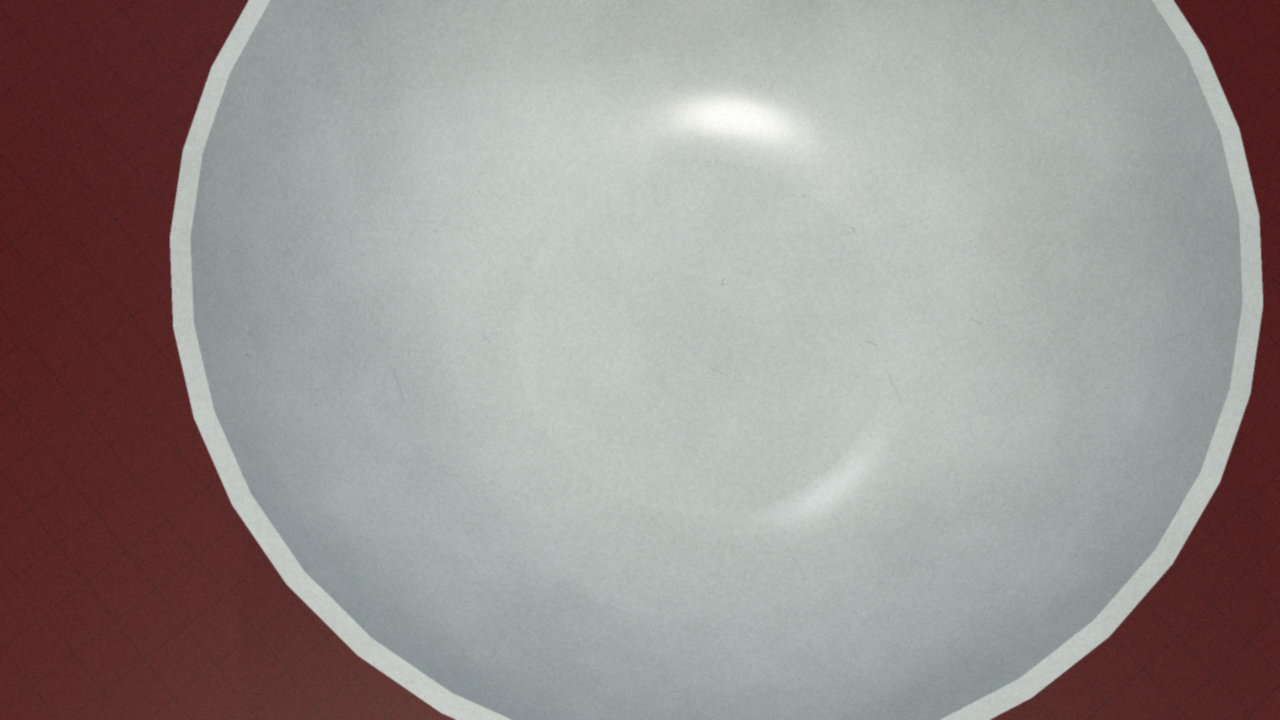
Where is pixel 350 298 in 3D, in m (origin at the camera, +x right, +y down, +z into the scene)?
(-0.048, -0.010, 0.291)

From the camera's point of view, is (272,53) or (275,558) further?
(272,53)

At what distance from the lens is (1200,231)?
26.8cm

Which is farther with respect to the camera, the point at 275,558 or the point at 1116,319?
the point at 1116,319

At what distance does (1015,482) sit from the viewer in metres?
0.284

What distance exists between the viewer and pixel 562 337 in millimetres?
306

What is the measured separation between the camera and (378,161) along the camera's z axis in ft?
0.974

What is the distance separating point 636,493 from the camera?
0.298 meters

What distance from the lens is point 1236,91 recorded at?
326mm

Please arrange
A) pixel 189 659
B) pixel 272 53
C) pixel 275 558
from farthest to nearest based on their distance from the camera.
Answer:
pixel 189 659 > pixel 272 53 > pixel 275 558

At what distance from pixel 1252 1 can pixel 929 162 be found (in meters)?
0.076

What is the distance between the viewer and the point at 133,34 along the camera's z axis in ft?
1.073

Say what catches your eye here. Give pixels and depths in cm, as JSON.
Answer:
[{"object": "bowl", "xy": [717, 339], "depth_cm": 30.7}]

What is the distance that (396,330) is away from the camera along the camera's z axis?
0.297 m

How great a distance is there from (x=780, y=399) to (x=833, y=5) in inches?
2.74

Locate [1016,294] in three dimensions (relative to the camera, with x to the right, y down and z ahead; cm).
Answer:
(6.4, -1.1, 29.9)

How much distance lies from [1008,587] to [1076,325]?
4.8 centimetres

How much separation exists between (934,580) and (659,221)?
0.081 meters
